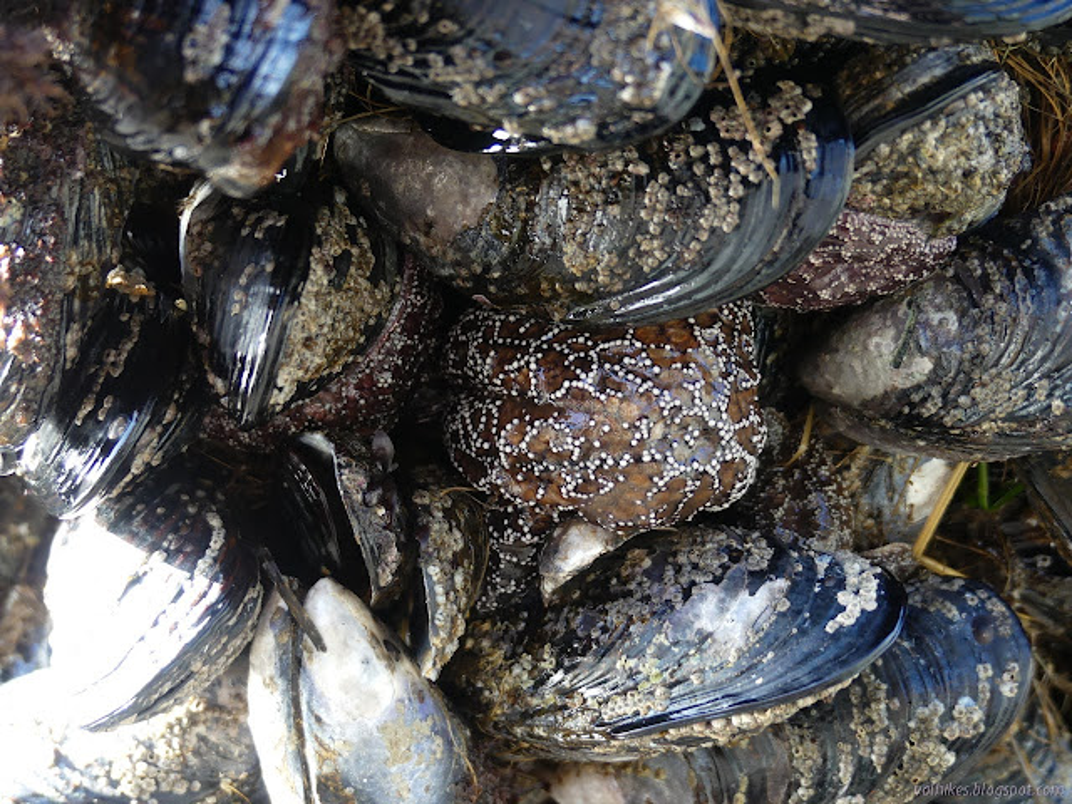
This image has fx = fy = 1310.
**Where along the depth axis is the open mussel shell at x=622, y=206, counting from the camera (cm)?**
26.5 cm.

